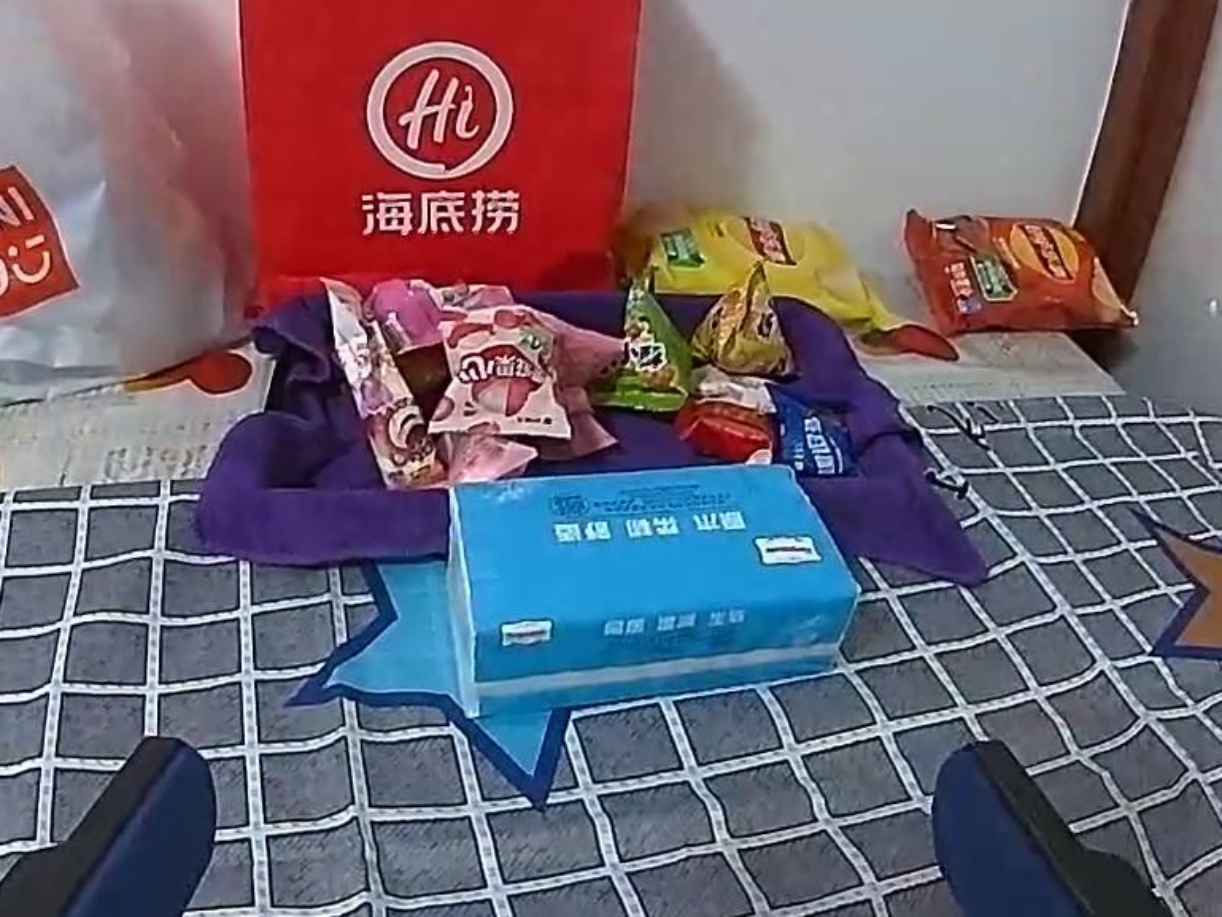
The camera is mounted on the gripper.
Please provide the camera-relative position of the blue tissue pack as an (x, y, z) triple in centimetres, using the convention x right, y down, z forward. (2.9, 4.3, 36.5)
